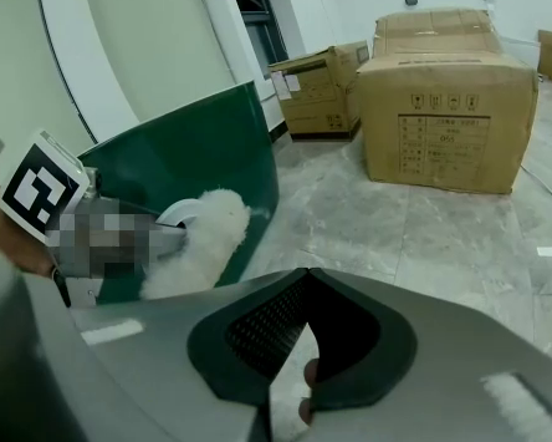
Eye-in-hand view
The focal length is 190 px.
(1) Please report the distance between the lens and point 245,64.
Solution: 0.999 meters
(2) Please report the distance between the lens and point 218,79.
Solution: 1.055 meters
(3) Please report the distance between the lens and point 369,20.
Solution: 1.407 meters
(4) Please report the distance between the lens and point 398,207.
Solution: 0.578 meters
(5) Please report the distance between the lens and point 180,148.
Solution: 0.366 meters
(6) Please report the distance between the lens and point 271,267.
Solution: 0.655 meters
